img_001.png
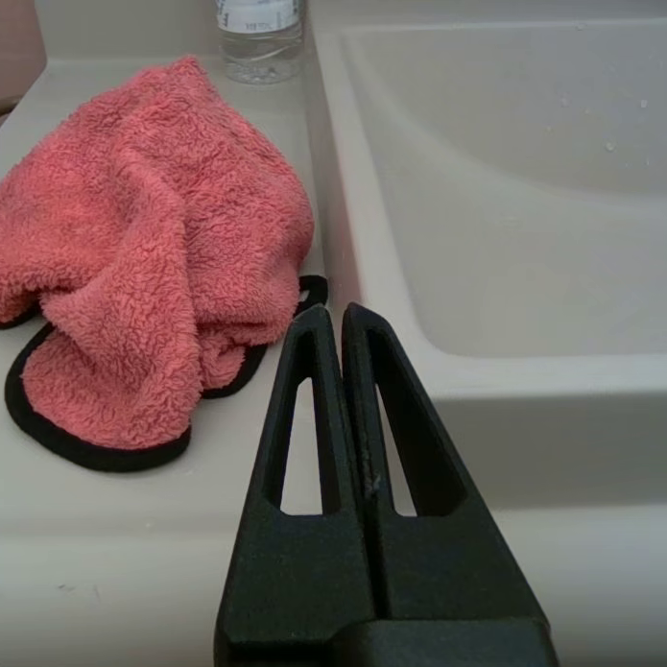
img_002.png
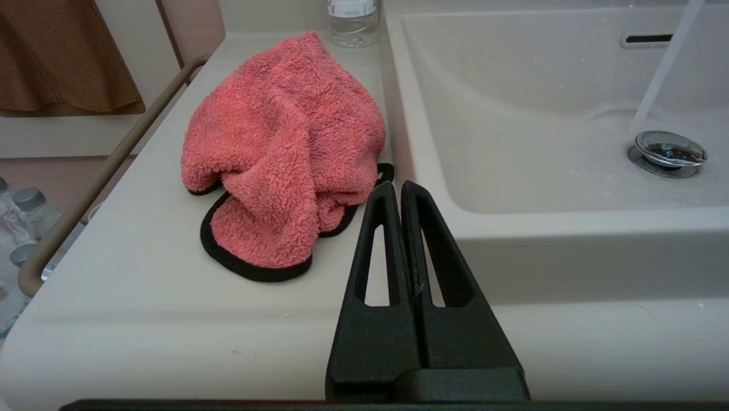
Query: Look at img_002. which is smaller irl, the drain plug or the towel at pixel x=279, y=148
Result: drain plug
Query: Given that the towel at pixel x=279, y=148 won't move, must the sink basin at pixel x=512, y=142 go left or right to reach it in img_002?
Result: left
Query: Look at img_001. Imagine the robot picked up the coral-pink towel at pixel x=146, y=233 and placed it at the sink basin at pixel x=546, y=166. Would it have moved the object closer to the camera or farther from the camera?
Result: farther
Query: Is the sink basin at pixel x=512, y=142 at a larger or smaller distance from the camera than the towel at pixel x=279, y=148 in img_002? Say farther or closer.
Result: farther
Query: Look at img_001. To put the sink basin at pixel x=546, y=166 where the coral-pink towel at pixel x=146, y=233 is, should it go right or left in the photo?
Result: left
